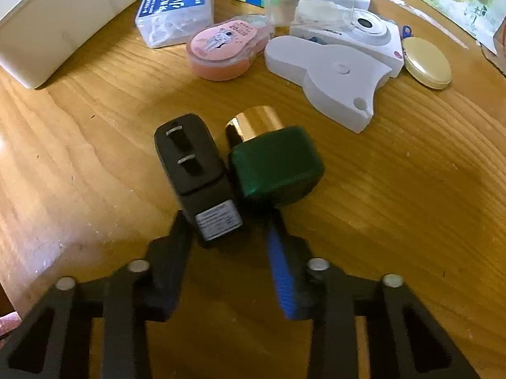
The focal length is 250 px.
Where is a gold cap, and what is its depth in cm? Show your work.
Position in the image: (253, 122)
Edges: (225, 133), (276, 114)
Apparent span = sqrt((276 - 225)^2 + (133 - 114)^2) = 54 px
Physical span ≈ 2.6 cm
Distance = focal length * physical span / apparent span = 250 * 2.6 / 54 = 12.0 cm
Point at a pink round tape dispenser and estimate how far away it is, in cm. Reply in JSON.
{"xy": [221, 51], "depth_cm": 15.8}
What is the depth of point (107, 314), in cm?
5.3
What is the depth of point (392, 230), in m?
0.116
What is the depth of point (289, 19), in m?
0.159
